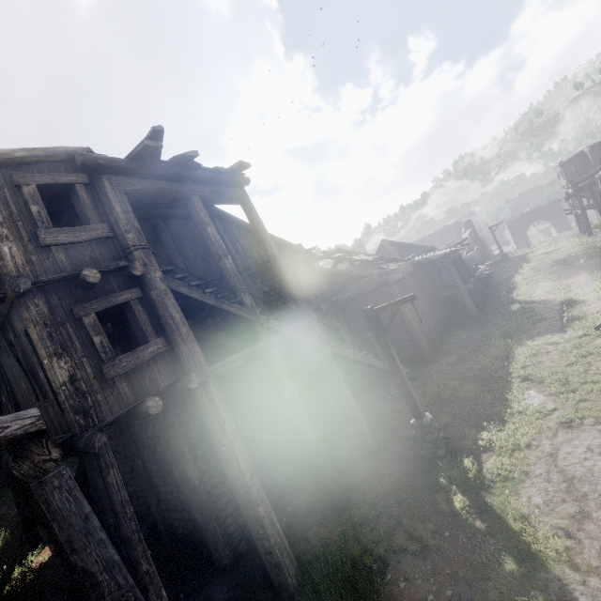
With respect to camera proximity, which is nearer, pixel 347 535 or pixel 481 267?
pixel 347 535

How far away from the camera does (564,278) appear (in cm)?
1952

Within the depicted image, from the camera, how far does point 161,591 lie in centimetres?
494

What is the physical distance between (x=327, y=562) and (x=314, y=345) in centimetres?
554

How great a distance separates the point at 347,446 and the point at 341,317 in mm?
6463

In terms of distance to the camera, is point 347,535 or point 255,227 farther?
point 255,227

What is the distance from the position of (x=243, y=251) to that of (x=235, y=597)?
10615 millimetres

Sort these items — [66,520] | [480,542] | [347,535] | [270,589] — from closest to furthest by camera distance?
[66,520] < [480,542] < [270,589] < [347,535]

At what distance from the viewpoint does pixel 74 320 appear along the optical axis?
562 cm

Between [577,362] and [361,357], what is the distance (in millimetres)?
7194

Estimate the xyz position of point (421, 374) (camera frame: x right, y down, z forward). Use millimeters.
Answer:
(5939, 3628, 14789)

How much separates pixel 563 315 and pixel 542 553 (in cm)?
1307

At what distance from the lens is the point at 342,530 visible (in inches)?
296

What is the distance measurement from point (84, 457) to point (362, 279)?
50.6 ft

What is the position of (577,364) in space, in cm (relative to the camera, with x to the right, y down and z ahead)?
(930, 216, 1010)

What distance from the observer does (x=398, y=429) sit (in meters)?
11.2

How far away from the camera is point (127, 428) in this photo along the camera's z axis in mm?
9305

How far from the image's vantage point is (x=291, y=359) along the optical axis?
1196 cm

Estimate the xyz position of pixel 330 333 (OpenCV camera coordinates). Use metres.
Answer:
(1.45, 1.63, 14.71)

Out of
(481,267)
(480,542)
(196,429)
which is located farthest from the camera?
(481,267)

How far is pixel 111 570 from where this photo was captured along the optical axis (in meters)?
4.25

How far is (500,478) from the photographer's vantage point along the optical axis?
7.09 meters
